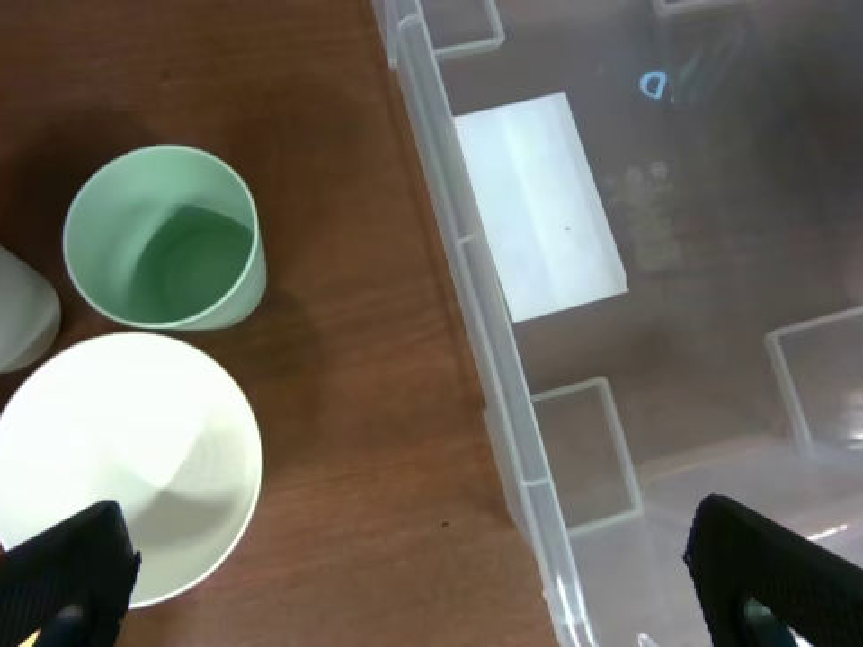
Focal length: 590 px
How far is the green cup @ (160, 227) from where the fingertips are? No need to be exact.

Approx. 25 centimeters

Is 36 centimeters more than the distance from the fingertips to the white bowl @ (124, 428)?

Yes

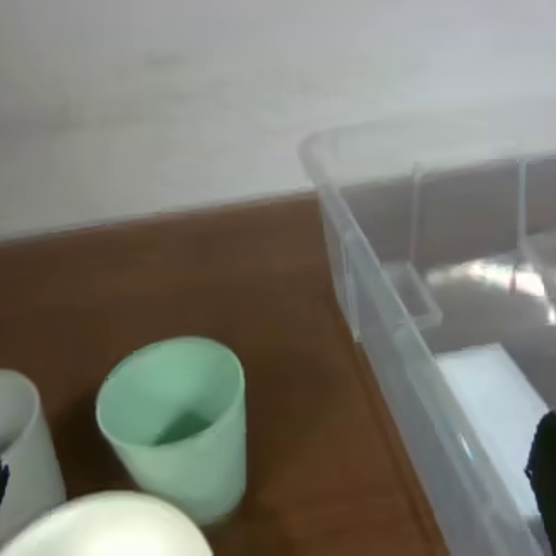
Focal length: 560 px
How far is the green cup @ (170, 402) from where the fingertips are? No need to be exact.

Approx. 25 centimeters

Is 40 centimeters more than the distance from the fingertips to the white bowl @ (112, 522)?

Yes

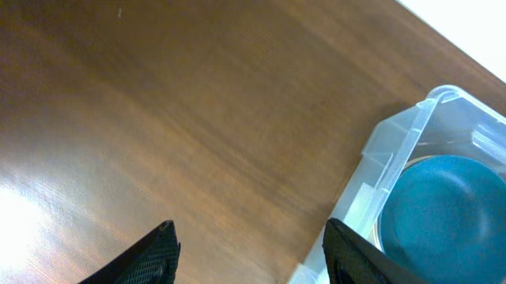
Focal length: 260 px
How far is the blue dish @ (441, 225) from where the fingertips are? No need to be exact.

Approx. 44 centimeters

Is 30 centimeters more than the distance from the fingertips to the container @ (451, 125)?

No

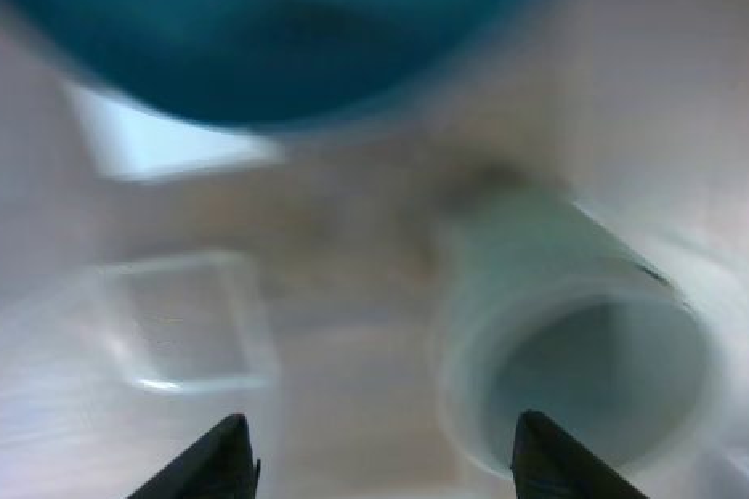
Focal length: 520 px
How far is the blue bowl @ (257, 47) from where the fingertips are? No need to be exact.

Approx. 15 centimeters

